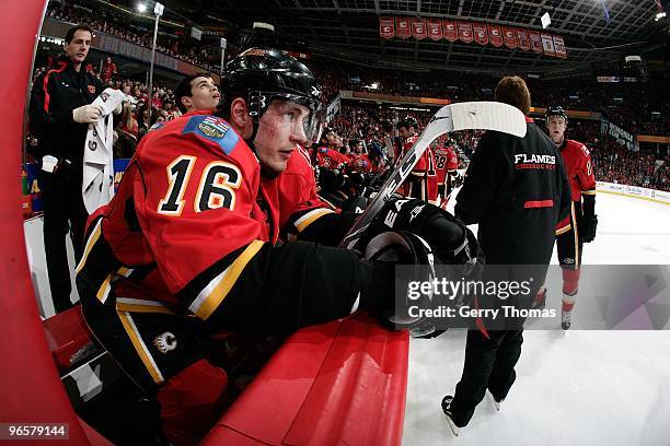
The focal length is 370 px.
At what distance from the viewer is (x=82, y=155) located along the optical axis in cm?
218

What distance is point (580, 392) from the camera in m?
2.06

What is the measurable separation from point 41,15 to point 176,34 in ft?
78.6

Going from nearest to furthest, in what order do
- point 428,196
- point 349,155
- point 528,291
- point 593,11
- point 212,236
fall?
point 212,236 → point 528,291 → point 428,196 → point 349,155 → point 593,11

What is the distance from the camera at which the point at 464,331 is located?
277 cm

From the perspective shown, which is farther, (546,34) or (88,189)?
(546,34)

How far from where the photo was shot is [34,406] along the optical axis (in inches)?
16.1

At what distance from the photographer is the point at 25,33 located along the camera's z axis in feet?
1.23

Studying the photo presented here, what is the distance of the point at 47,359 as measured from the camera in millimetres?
412

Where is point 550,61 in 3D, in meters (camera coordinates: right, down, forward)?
(15.95, -11.97, 27.64)

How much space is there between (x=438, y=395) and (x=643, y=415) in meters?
0.99

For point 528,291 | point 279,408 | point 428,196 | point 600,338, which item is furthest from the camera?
point 428,196

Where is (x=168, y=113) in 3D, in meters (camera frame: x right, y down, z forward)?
(-2.80, -1.85, 6.25)

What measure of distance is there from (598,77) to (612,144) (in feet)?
18.3

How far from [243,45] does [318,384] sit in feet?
80.2

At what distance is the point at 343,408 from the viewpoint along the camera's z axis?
0.50 m

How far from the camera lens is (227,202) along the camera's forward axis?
28.7 inches

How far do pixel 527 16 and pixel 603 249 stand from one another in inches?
805

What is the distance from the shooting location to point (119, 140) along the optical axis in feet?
10.8

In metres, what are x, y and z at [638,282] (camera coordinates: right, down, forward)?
(3.07, 0.60, 3.77)

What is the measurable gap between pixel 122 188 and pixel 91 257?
0.27 metres

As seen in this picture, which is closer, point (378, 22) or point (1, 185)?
point (1, 185)

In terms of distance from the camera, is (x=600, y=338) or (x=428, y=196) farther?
(x=428, y=196)
